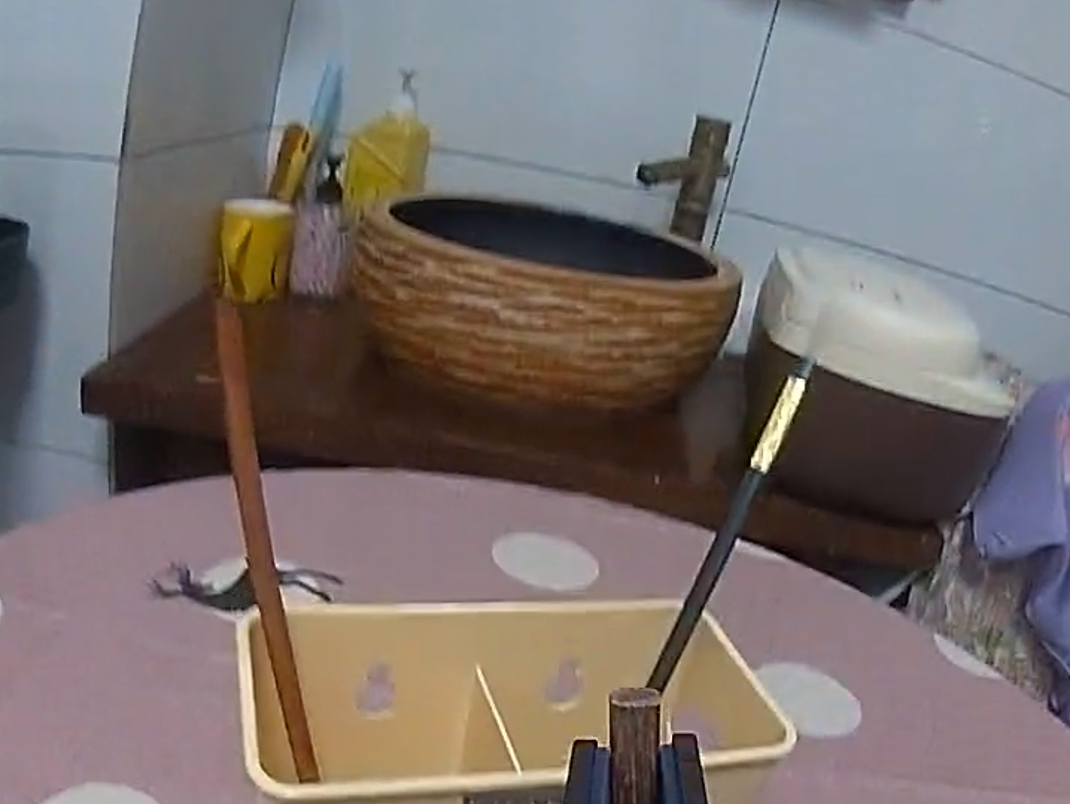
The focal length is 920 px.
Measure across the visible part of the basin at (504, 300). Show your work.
Actual size ~ 34.5 cm
Edge pixels: (353, 275), (723, 337)
Size in the image = sqrt((723 - 353)**2 + (337 - 275)**2) = 375 px
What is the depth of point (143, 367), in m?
0.731
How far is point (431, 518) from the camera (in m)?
0.615
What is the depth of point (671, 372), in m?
0.817
